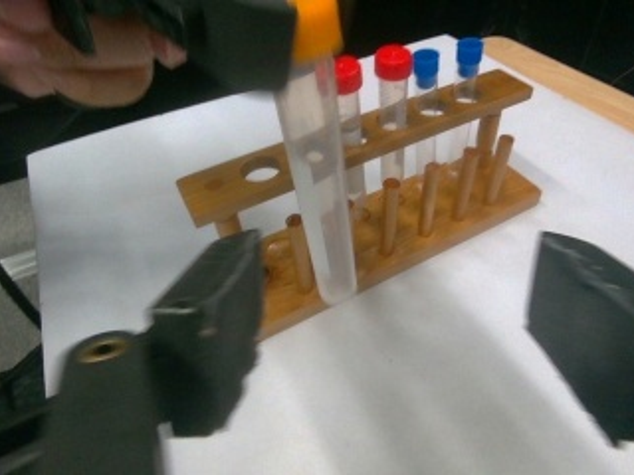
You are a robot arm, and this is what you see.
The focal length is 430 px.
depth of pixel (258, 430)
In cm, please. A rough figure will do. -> about 23 cm
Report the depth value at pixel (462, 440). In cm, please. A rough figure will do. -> about 21 cm
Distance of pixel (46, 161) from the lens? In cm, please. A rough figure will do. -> about 43 cm
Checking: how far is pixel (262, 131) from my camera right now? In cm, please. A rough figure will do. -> about 43 cm
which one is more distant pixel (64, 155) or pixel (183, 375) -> pixel (64, 155)
